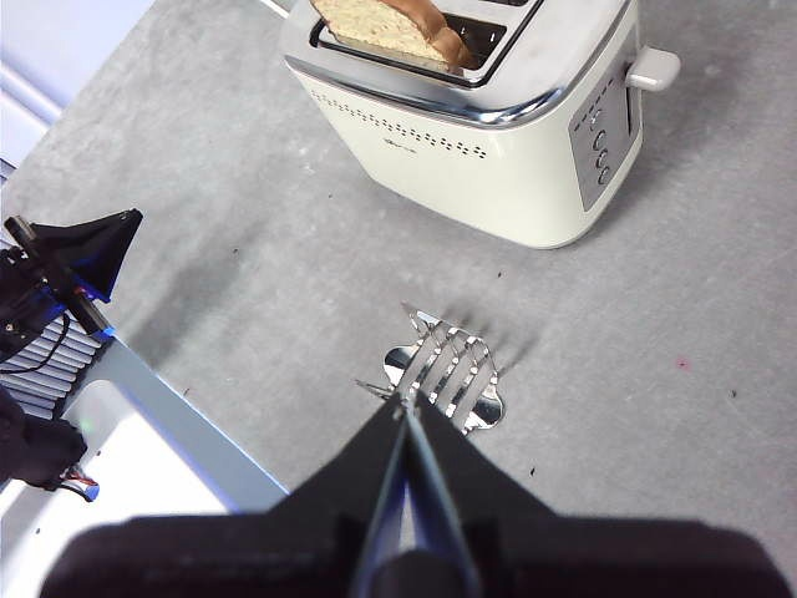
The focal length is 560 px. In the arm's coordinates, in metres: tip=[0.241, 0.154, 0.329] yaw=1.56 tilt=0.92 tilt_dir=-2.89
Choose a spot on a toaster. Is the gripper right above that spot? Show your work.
Toaster: pixel (480, 131)
Going straight down, the gripper lands at: (551, 553)
Offset right in the picture ~ 0.000 m
Offset up in the picture ~ 0.216 m
Picture right, in the arm's axes = (cos(yaw), sin(yaw)) = (cos(1.56), sin(1.56)) = (0.011, 1.000)
Picture up, in the arm's axes = (-sin(yaw), cos(yaw)) = (-1.000, 0.011)
Move = offset right * picture right + offset up * picture up = 0.000 * (0.011, 1.000) + 0.216 * (-1.000, 0.011) = (-0.216, 0.002) m
Goal = tip + move = (0.241, 0.154) + (-0.216, 0.002) = (0.025, 0.156) m
Distance to move = sqrt((-0.216)**2 + 0.002**2) = 0.216 m
Lined up (within 0.02 m)? 0.216 >= 0.02, so no
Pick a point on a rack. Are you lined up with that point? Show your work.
Rack: pixel (446, 374)
Going straight down, the gripper lands at: (551, 553)
Offset right in the picture ~ -0.069 m
Offset up in the picture ~ 0.134 m
Picture right, in the arm's axes = (cos(yaw), sin(yaw)) = (cos(1.56), sin(1.56)) = (0.011, 1.000)
Picture up, in the arm's axes = (-sin(yaw), cos(yaw)) = (-1.000, 0.011)
Move = offset right * picture right + offset up * picture up = -0.069 * (0.011, 1.000) + 0.134 * (-1.000, 0.011) = (-0.135, -0.068) m
Goal = tip + move = (0.241, 0.154) + (-0.135, -0.068) = (0.106, 0.086) m
Distance to move = sqrt((-0.135)**2 + (-0.068)**2) = 0.151 m
Lined up (within 0.02 m)? 0.151 >= 0.02, so no
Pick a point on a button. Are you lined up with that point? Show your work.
Button: pixel (600, 141)
Going straight down, the gripper lands at: (551, 553)
Offset right in the picture ~ 0.070 m
Offset up in the picture ~ 0.241 m
Picture right, in the arm's axes = (cos(yaw), sin(yaw)) = (cos(1.56), sin(1.56)) = (0.011, 1.000)
Picture up, in the arm's axes = (-sin(yaw), cos(yaw)) = (-1.000, 0.011)
Move = offset right * picture right + offset up * picture up = 0.070 * (0.011, 1.000) + 0.241 * (-1.000, 0.011) = (-0.240, 0.073) m
Goal = tip + move = (0.241, 0.154) + (-0.240, 0.073) = (0.001, 0.227) m
Distance to move = sqrt((-0.240)**2 + 0.073**2) = 0.251 m
Lined up (within 0.02 m)? 0.251 >= 0.02, so no
